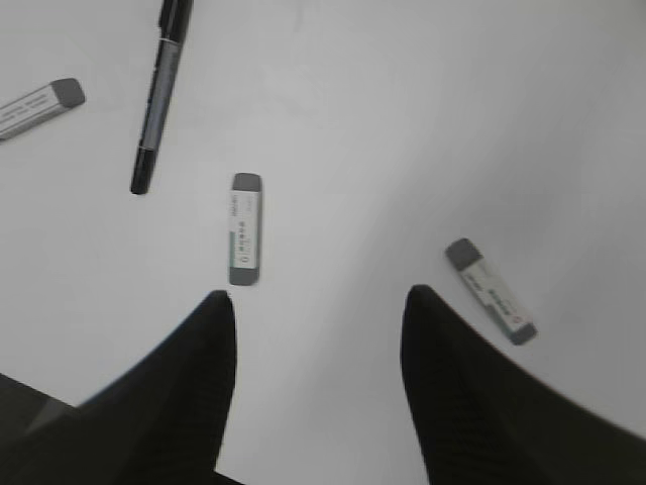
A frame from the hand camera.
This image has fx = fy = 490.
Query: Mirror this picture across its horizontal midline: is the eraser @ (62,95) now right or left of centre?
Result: left
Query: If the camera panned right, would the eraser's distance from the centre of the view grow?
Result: yes
